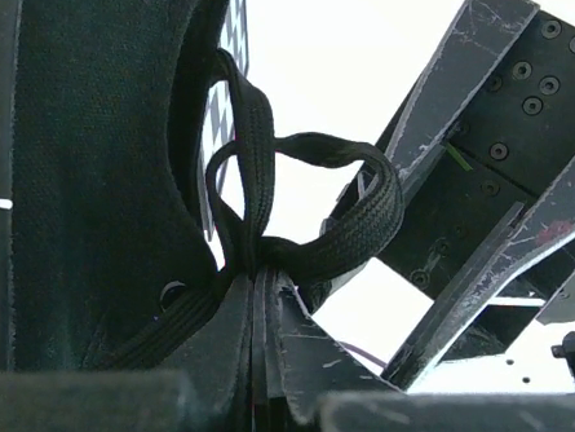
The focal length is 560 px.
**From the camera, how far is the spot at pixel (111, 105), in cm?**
14.4 cm.

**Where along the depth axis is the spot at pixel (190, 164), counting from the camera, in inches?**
5.7 in.

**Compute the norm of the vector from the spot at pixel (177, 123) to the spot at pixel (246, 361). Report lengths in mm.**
80 mm.

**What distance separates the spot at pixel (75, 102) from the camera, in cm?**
13.9 cm.

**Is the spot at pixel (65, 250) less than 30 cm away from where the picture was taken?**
Yes.

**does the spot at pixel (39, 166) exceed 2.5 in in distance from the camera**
Yes.

